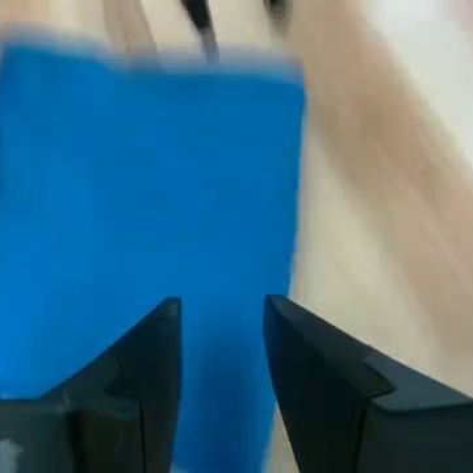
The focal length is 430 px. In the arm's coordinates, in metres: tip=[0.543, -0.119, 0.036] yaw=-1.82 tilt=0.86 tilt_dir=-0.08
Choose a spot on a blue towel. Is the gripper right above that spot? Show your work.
Blue towel: at (120, 205)
Spot straight below the gripper: (231, 344)
Error right in the image ≈ -0.039 m
Error up in the image ≈ 0.054 m
Image right, in the arm's axes = (cos(yaw), sin(yaw)) = (cos(-1.82), sin(-1.82)) = (-0.247, -0.969)
Image up, in the arm's axes = (-sin(yaw), cos(yaw)) = (0.969, -0.247)
Move = error right · image right + error up · image up = -0.039 · (-0.247, -0.969) + 0.054 · (0.969, -0.247) = (0.062, 0.024) m
Target = tip + move = (0.543, -0.119) + (0.062, 0.024) = (0.605, -0.095) m
Length of the move = √(0.062² + 0.024²) = 0.066 m
Lined up (within 0.02 m)? 0.066 ≥ 0.02, so no
